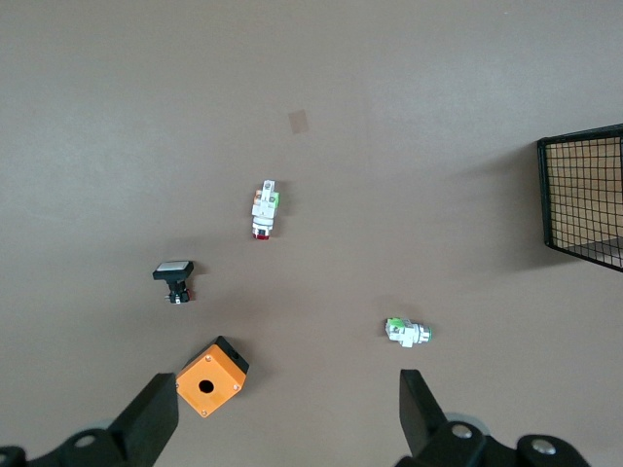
Operator: The orange box at (212, 377) closer than 88 cm to the fingertips? Answer yes or no.
Robot: yes
